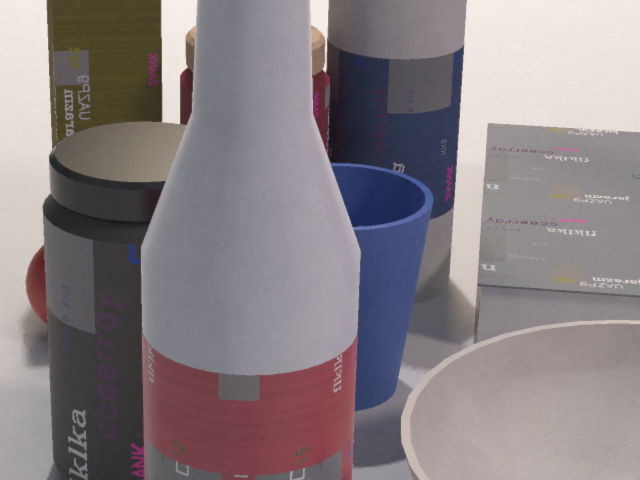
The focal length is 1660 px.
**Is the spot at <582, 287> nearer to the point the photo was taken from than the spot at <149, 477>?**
No.

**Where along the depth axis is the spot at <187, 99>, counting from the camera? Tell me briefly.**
699 millimetres, roughly.

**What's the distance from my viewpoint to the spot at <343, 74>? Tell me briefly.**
It's 715 millimetres away.

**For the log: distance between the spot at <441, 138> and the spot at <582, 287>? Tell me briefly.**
Around 90 millimetres, point to point.

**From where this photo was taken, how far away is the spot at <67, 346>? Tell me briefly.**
It's 569 millimetres away.

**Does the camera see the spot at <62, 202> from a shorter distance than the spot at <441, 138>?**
Yes.

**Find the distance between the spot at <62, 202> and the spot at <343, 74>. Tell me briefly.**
Close to 196 millimetres.

